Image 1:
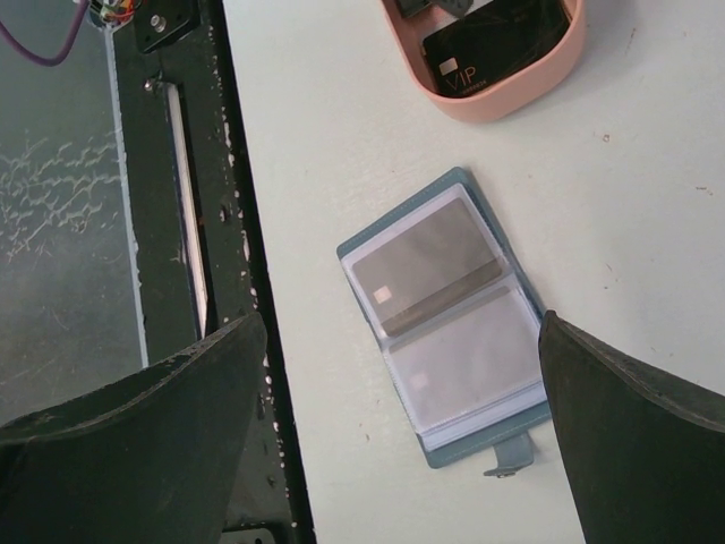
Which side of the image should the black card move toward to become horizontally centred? left
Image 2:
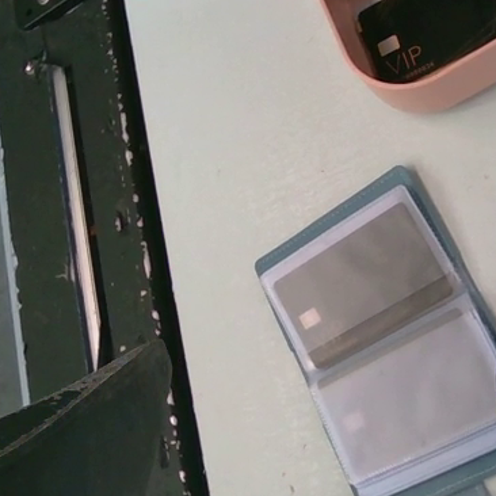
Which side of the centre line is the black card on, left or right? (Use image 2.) right
